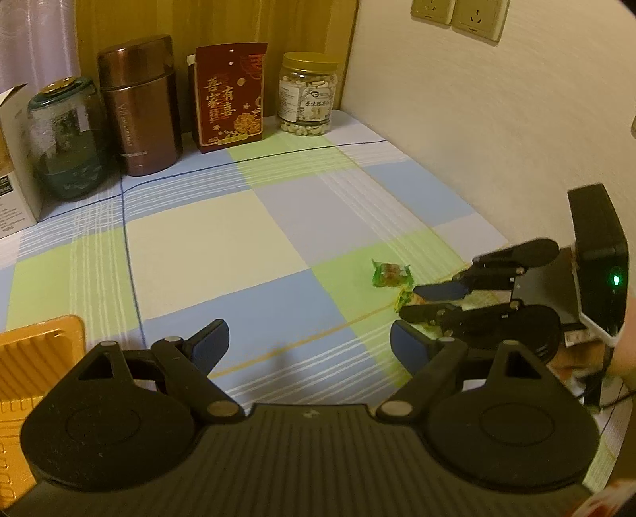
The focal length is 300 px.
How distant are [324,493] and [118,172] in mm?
482

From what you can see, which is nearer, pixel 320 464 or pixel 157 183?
pixel 320 464

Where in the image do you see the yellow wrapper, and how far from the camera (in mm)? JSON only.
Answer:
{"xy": [404, 296], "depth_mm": 277}

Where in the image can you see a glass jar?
(68,139)

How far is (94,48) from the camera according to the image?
27.2 centimetres

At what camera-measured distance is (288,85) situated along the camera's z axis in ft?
1.437

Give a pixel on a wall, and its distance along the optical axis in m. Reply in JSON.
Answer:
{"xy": [477, 119], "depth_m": 0.357}

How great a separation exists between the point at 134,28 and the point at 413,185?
1.638ft

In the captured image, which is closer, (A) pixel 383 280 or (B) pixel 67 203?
(A) pixel 383 280

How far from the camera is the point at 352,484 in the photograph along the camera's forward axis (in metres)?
0.039

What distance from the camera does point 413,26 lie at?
37.1cm

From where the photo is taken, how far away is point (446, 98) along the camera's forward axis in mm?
389

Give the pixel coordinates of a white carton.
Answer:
(16, 159)

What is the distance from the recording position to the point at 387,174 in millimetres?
439

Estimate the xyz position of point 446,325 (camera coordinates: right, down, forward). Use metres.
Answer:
(0.111, 0.059, 0.217)

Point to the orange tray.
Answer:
(36,358)

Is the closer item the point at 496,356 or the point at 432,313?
the point at 496,356

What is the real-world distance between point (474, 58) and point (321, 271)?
1.234ft

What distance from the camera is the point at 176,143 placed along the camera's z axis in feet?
1.296

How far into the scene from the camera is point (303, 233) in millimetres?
331

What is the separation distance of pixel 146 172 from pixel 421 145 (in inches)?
17.66

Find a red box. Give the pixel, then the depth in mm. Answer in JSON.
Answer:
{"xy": [231, 98], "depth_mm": 385}

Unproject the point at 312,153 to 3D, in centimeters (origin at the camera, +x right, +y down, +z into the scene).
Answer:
(0.5, -15.7, 45.6)
